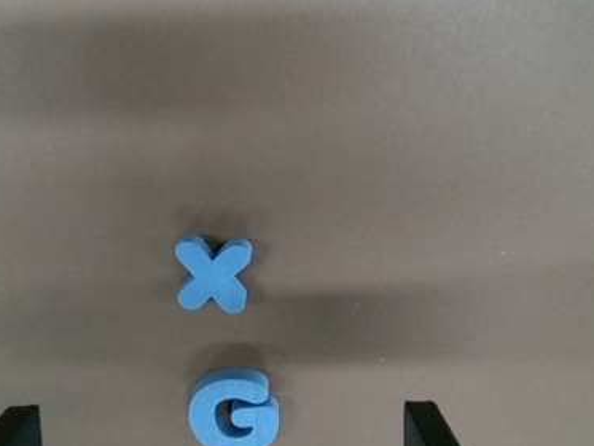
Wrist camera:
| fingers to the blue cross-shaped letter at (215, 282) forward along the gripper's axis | 3.9 centimetres. |
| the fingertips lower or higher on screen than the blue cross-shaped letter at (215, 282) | Lower. |
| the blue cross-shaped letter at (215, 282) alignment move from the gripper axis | 0.4 centimetres to the left, 2.6 centimetres up. |
